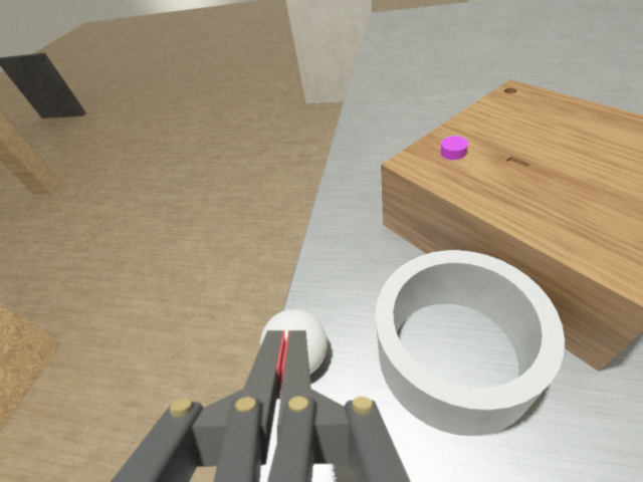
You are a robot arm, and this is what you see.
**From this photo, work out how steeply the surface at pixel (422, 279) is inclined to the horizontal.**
90 deg

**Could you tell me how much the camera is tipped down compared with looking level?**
47 deg

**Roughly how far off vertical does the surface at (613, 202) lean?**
90 deg

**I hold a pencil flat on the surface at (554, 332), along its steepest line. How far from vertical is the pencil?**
90 deg

